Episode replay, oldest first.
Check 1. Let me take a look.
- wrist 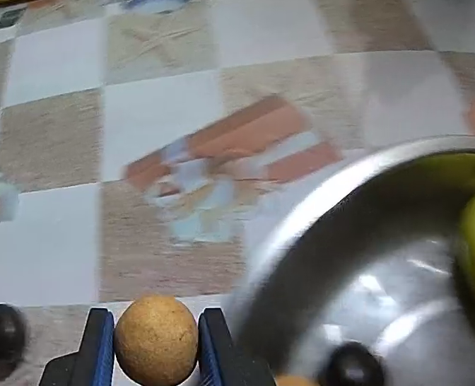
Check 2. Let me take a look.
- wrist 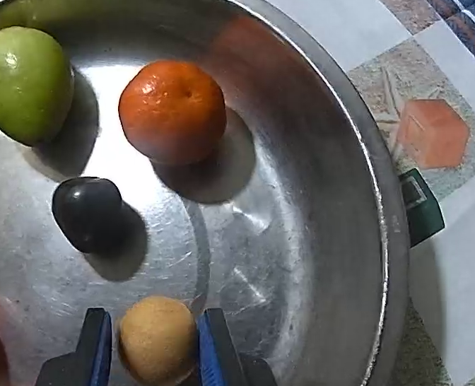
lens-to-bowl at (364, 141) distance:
12.5 cm
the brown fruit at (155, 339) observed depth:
10.9 cm
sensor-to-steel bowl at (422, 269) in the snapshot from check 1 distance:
18.3 cm
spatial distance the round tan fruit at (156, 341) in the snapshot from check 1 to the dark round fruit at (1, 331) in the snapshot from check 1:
9.5 cm
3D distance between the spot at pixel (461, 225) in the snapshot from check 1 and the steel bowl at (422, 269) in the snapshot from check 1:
2.6 cm
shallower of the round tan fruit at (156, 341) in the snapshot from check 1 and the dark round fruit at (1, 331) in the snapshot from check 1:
the round tan fruit
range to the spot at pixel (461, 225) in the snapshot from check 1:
17.5 cm
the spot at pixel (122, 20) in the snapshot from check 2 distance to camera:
16.4 cm
